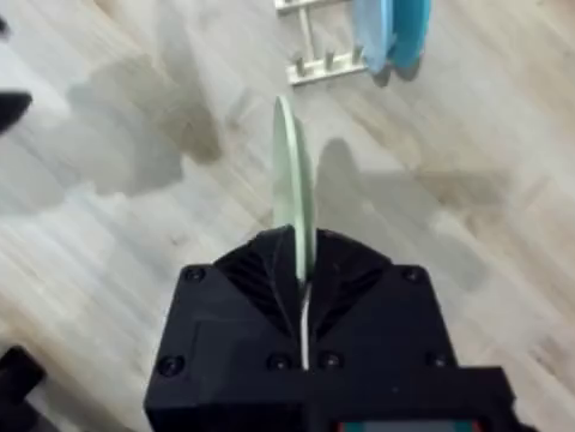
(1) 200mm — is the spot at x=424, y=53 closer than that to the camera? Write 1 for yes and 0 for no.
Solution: 0
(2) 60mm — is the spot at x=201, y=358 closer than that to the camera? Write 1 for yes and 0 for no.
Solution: 0
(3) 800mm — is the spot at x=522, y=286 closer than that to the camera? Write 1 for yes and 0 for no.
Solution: 1
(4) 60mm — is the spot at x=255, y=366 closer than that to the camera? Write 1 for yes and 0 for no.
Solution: 0
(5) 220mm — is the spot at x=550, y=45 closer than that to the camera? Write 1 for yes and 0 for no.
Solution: 0
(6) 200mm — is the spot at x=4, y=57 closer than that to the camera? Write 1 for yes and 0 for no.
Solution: 0
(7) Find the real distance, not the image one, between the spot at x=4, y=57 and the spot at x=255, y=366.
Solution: 477mm.
